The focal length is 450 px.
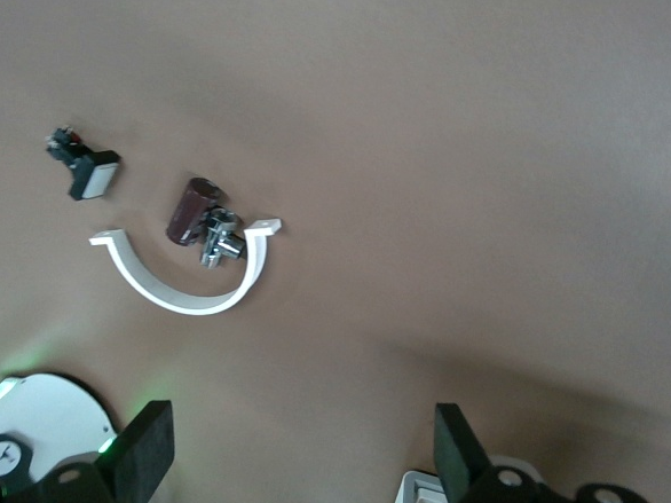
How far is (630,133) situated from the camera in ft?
1.05

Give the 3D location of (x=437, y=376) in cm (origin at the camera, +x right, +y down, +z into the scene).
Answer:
(10.3, 12.6, 44.4)

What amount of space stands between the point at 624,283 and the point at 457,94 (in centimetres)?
20.9

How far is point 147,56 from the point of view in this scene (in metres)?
0.37

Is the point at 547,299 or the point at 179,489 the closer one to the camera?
the point at 547,299

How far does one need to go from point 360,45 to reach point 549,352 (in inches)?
12.34

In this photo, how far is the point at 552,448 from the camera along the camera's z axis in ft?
1.48

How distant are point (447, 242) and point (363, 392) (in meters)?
0.19

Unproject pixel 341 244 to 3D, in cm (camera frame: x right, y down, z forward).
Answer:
(0.6, -0.6, 40.6)

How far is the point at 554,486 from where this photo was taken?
0.47 m

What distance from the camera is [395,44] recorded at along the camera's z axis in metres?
0.33

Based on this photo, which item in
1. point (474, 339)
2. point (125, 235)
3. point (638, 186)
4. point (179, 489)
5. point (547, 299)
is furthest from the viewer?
point (179, 489)

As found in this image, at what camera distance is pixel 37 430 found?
1.694 ft

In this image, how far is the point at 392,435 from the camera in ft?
1.61

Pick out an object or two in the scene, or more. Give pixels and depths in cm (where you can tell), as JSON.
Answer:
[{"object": "dark red cylinder", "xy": [194, 207], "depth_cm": 39.5}, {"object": "small black switch", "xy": [85, 169], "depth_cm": 39.8}, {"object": "white half-ring", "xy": [195, 306]}]

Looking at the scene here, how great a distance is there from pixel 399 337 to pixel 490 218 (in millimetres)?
146

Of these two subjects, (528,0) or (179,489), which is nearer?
(528,0)

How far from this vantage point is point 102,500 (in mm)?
90
